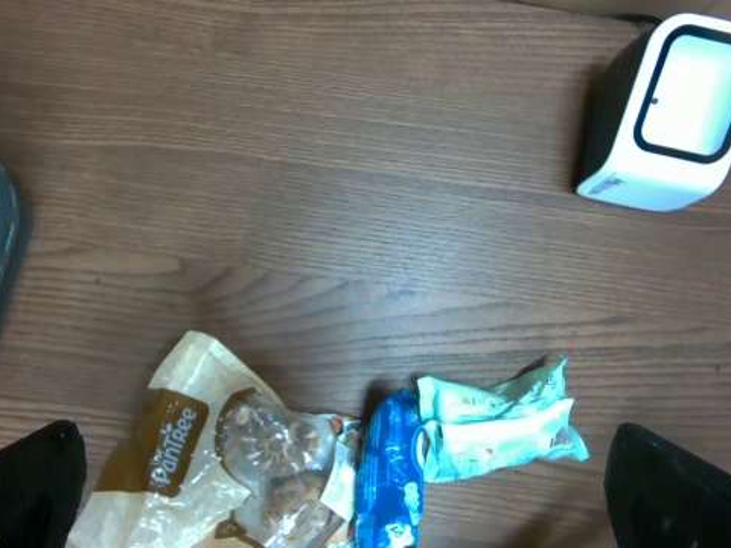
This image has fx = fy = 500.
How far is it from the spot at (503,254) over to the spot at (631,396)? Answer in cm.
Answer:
approx. 15.9 centimetres
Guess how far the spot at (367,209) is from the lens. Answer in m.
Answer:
approx. 0.404 metres
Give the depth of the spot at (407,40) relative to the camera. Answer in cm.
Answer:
approx. 41.6 centimetres
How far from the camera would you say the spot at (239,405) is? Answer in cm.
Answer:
approx. 34.4 centimetres
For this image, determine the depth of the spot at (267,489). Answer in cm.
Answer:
approx. 34.7 centimetres
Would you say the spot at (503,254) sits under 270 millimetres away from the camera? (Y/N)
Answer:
N
